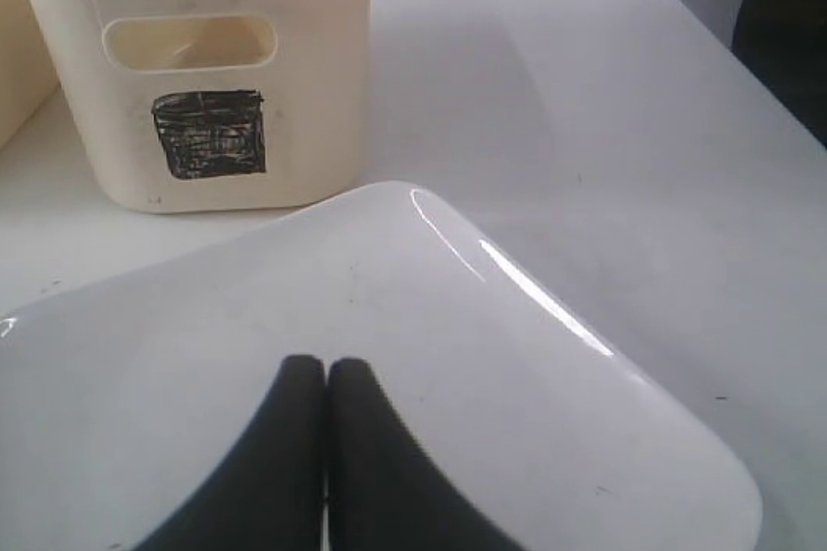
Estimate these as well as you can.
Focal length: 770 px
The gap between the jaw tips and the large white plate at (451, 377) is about 21.3 centimetres.
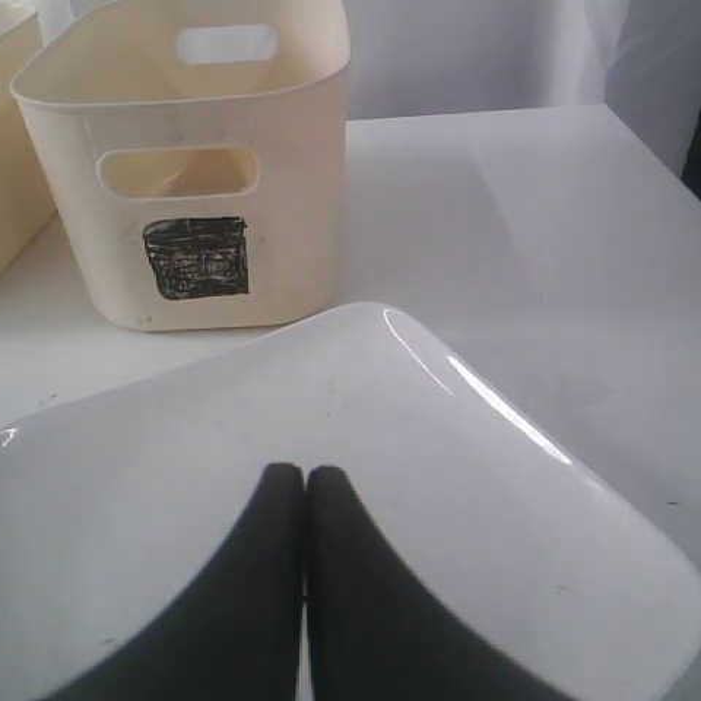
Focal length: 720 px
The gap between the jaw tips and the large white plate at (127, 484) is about 22.9 centimetres.
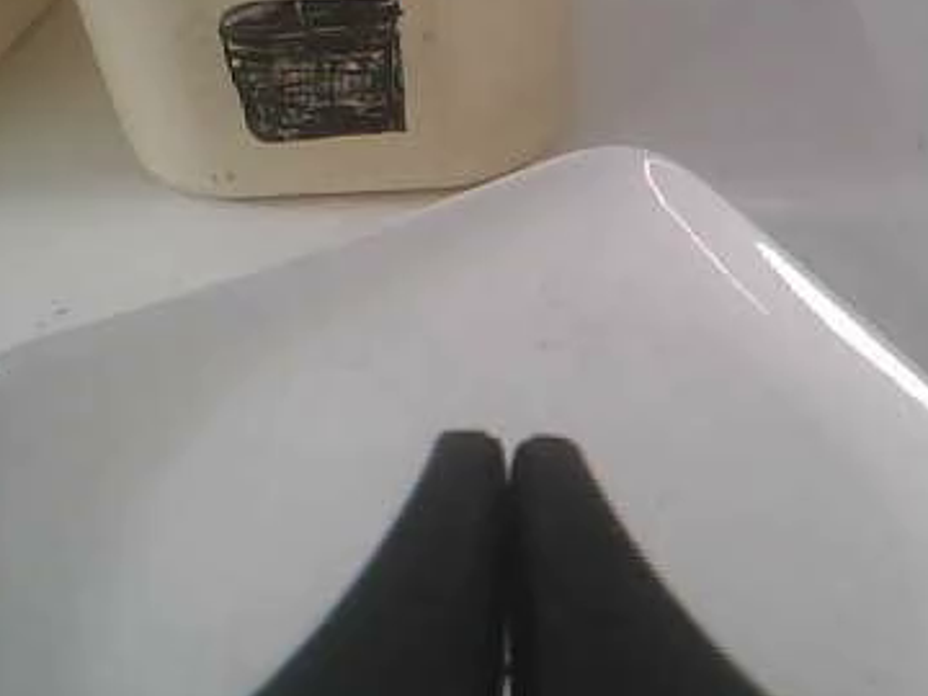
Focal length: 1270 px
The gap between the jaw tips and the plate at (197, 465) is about 22.9 centimetres.
